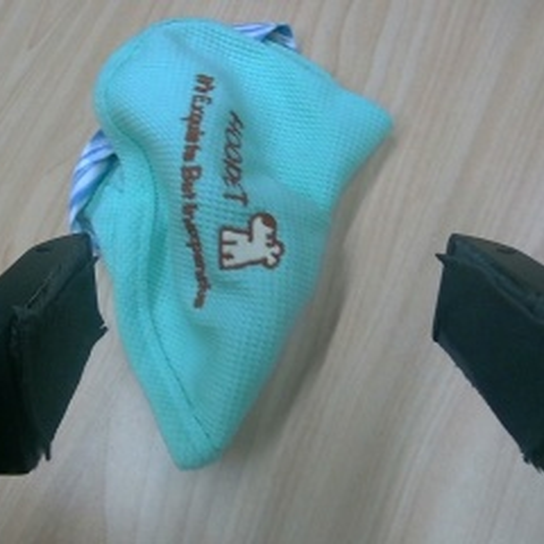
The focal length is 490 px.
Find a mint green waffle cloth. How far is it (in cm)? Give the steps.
Pixel: (243, 137)
Opposite edges: (127, 349), (272, 44)
Size in the image = sqrt((272 - 127)**2 + (349 - 44)**2) = 338 px
Real size ~ 15.1 cm
Depth = focal length * real size / size in the image = 490 * 15.1 / 338 = 21.9 cm
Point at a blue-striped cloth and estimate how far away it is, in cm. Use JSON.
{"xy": [98, 157], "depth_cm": 24.3}
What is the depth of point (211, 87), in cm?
20.0
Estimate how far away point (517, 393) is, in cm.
8.1
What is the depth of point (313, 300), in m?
0.207
